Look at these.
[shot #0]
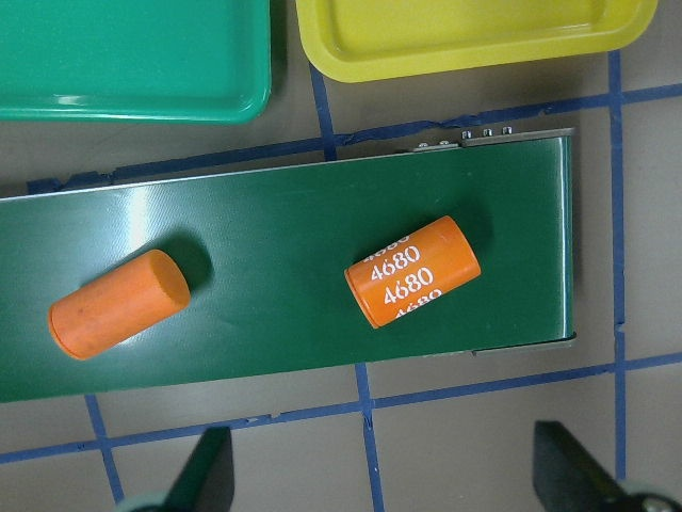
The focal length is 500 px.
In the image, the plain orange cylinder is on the left.
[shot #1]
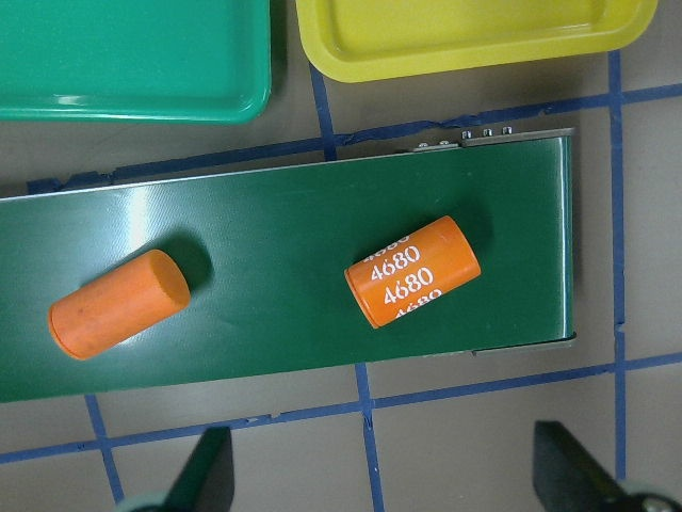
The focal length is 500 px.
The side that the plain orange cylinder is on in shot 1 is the left.
